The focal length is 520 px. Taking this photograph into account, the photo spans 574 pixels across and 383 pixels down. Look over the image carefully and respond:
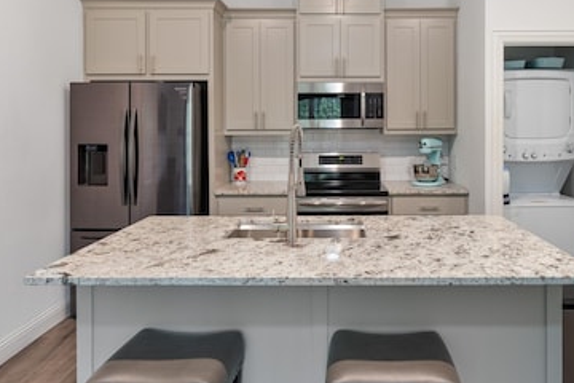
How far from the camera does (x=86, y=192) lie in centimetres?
389

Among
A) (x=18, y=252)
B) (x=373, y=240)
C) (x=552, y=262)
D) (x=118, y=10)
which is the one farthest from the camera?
(x=118, y=10)

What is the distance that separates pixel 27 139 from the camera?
344cm

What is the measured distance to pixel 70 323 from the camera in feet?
12.9

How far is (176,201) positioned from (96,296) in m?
1.83

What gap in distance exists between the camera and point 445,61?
13.5 ft

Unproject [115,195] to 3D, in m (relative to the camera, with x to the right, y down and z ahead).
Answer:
(-1.20, 0.01, 3.86)

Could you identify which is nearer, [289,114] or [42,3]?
[42,3]

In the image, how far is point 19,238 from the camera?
3.42 metres

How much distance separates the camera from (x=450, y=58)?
13.4 feet

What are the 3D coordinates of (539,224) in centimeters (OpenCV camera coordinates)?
(181, 23, 362)

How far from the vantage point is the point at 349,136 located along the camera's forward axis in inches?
180

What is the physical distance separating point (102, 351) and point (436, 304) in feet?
4.05

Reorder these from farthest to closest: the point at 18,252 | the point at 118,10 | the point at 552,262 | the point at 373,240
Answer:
the point at 118,10 → the point at 18,252 → the point at 373,240 → the point at 552,262

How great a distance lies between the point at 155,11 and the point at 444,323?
128 inches

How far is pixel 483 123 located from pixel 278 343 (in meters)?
2.24

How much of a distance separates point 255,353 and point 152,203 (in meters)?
2.08

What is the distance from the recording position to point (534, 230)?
11.9 ft

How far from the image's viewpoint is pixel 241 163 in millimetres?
4601

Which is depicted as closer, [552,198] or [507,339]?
[507,339]

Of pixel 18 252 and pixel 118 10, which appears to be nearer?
pixel 18 252

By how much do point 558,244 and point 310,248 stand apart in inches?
98.3

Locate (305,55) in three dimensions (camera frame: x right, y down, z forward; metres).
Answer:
(0.15, -1.10, 4.14)
